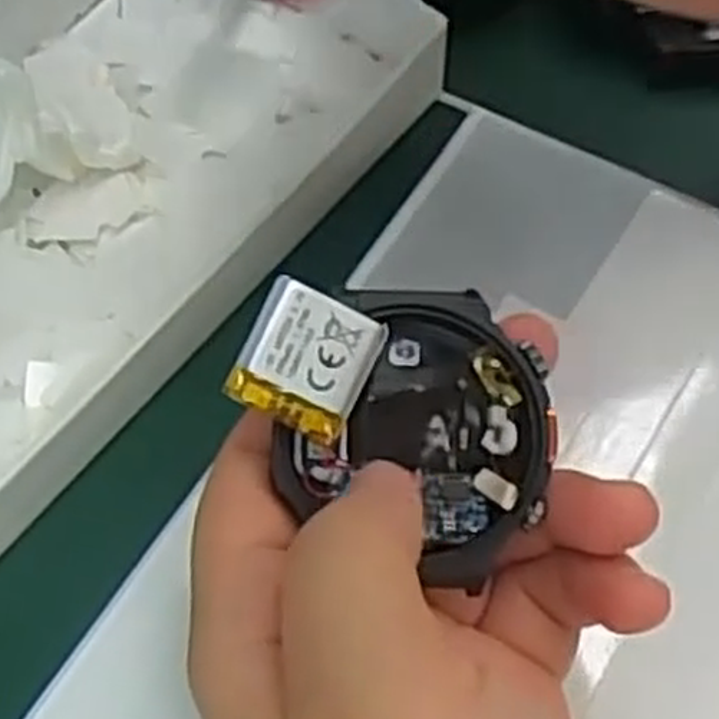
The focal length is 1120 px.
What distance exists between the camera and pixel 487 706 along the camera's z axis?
0.146 meters

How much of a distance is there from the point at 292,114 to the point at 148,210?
47 mm

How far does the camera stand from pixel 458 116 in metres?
0.297

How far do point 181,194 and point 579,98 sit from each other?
0.370 ft

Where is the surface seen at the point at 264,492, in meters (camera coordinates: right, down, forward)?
(-0.017, 0.024, 0.196)

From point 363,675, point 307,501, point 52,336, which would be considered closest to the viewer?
point 363,675

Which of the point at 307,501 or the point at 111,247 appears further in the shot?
the point at 111,247

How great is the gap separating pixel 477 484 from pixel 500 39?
15.1 cm

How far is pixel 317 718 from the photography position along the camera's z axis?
0.147 meters

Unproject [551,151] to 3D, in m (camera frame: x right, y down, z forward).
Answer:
(0.048, -0.053, 0.292)

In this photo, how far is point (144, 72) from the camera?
11.80 inches

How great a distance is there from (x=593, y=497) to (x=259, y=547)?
59 millimetres

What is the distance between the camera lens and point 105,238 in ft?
0.896

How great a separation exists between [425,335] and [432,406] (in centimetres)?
1.3

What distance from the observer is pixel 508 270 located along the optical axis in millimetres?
276

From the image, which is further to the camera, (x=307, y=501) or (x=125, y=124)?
(x=125, y=124)

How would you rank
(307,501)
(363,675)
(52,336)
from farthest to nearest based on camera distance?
(52,336), (307,501), (363,675)

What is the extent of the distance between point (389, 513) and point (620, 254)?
4.94 inches

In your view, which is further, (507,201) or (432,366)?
(507,201)

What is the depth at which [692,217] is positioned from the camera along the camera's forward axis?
0.280 metres

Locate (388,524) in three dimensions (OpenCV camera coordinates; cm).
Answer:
(0.4, 2.6, 17.4)

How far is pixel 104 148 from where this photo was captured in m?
0.276

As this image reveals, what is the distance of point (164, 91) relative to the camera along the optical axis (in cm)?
29.8
